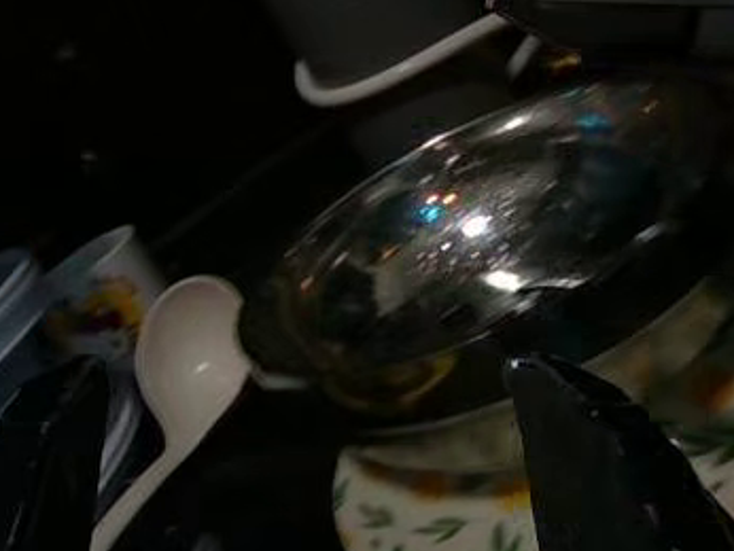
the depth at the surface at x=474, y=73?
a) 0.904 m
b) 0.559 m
b)
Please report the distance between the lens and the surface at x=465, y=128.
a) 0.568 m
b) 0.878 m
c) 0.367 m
c)
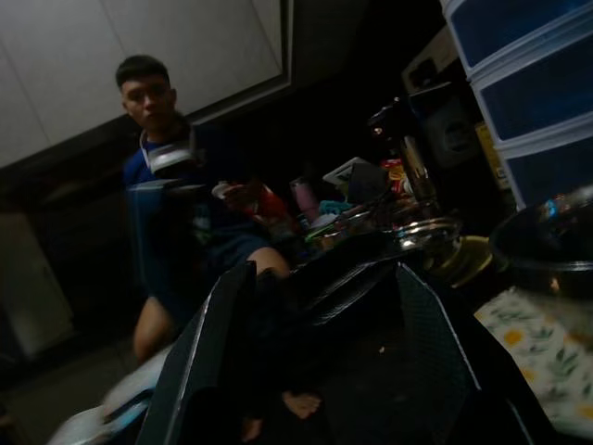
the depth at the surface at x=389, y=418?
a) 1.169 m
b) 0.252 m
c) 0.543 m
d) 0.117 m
b)
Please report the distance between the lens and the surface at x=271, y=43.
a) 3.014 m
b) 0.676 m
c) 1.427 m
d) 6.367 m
c)
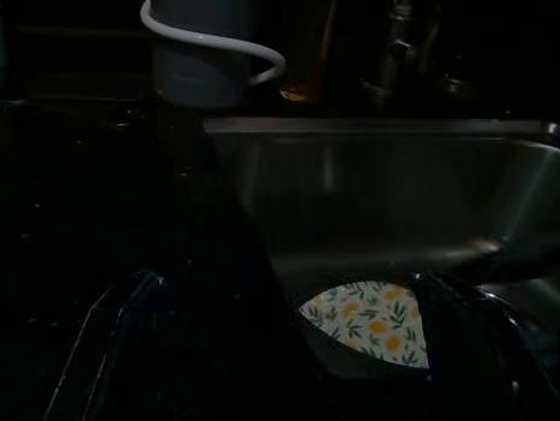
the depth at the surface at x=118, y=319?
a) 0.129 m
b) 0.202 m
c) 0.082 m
c)
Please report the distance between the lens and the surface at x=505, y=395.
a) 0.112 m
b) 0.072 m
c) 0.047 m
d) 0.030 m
b)
